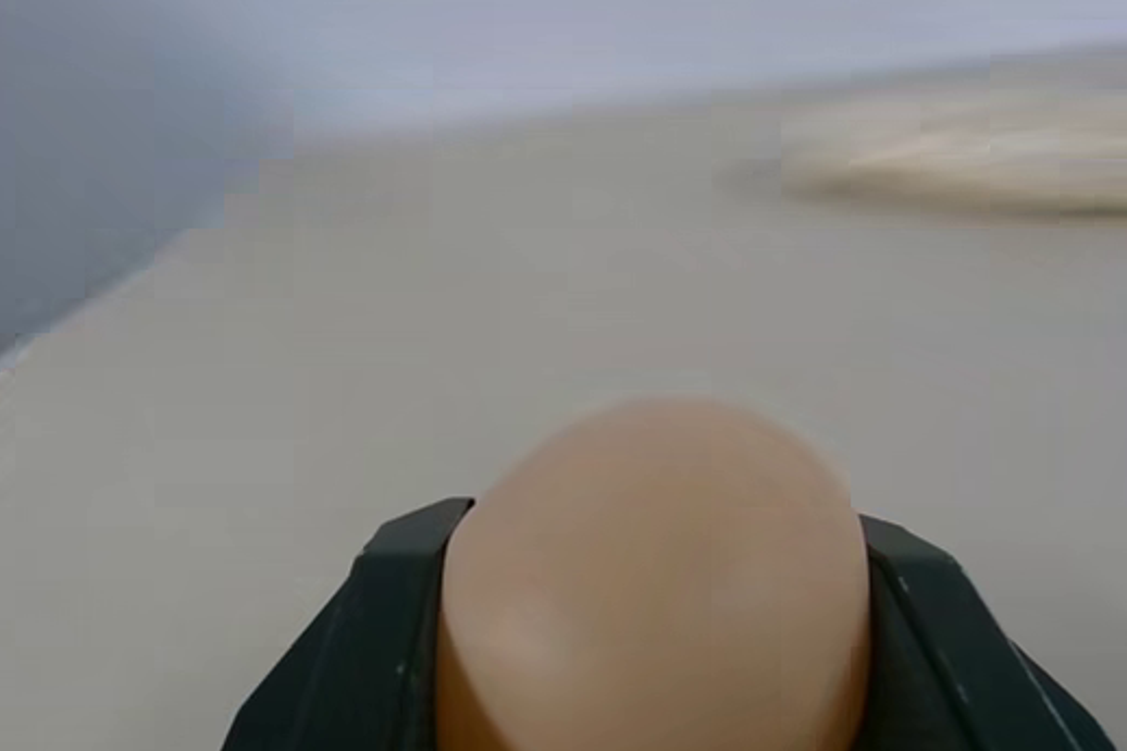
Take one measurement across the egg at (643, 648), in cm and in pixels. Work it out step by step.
Real span: about 3.6 cm
Edge pixels: (440, 648), (867, 648)
Span in the image = 867 - 440 = 427 px
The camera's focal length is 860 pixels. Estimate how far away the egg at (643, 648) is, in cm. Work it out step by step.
Depth = focal length * real span / span in the image = 860 * 3.6 / 427 = 7.3 cm
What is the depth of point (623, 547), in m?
0.070
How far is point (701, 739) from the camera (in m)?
0.066
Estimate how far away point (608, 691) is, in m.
0.066
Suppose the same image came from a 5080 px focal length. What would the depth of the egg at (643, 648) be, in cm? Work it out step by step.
Depth = focal length * real span / span in the image = 5080 * 3.6 / 427 = 42.8 cm
